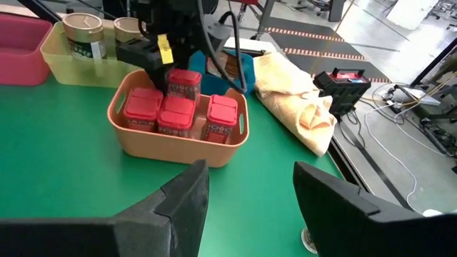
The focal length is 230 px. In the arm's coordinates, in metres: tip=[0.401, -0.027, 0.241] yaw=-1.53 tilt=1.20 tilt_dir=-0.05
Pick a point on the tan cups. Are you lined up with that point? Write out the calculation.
Tan cups: at (79, 36)
Spot straight below the gripper: below the image
Error right in the image ≈ -0.246 m
Error up in the image ≈ 0.316 m
Image right, in the arm's axes = (cos(yaw), sin(yaw)) = (cos(-1.53), sin(-1.53)) = (0.041, -0.999)
Image up, in the arm's axes = (-sin(yaw), cos(yaw)) = (0.999, 0.041)
Move = error right * image right + error up * image up = -0.246 * (0.041, -0.999) + 0.316 * (0.999, 0.041) = (0.306, 0.259) m
Target = tip + move = (0.401, -0.027) + (0.306, 0.259) = (0.707, 0.232) m
Distance to move = sqrt(0.306^2 + 0.259^2) = 0.401 m
Lined up (within 0.02 m)? 0.401 >= 0.02, so no
